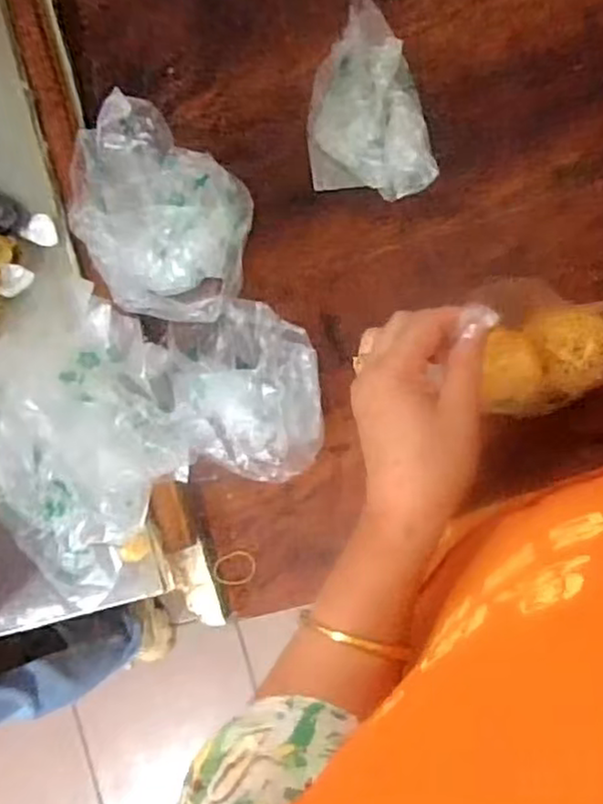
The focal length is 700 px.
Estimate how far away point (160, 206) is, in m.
0.640
